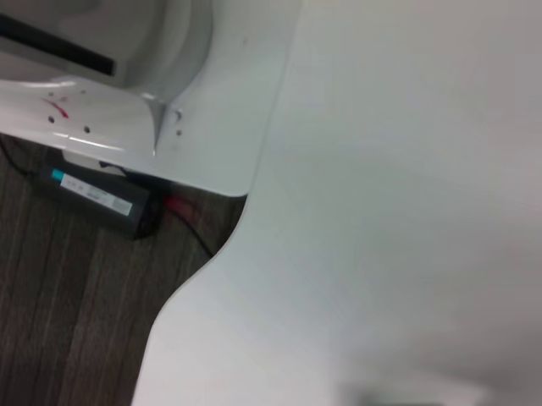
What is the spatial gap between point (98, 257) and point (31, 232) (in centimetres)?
15.1

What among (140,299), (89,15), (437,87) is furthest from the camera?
(140,299)

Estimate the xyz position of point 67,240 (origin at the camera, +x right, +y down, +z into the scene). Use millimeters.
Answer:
(-410, 69, 1013)

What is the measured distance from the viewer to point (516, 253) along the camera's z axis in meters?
0.181

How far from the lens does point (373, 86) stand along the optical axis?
18.6 cm

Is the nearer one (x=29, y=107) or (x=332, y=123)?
(x=332, y=123)

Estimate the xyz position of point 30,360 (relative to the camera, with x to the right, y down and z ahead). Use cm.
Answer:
(-49.9, 31.7, 105.3)

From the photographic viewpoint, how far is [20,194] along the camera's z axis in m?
1.027

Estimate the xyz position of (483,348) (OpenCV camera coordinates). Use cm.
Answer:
(7.4, 5.2, 18.6)

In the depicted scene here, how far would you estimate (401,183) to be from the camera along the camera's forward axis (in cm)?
18.7

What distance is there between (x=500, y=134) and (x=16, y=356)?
3.678ft

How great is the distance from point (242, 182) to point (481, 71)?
52.0 cm

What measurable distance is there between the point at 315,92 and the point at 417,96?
0.119 feet

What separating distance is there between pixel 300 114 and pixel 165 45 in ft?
1.546

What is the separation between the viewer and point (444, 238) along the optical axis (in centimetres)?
18.5

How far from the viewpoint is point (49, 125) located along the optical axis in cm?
74.2

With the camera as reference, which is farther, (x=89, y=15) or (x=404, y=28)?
(x=89, y=15)

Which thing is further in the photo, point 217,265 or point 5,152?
point 5,152

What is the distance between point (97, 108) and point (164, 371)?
57.2 cm

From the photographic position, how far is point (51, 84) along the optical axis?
27.00 inches

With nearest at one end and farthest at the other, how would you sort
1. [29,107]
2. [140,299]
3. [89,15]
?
[89,15] < [29,107] < [140,299]

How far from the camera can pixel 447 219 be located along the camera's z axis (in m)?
0.185

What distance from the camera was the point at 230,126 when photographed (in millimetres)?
681
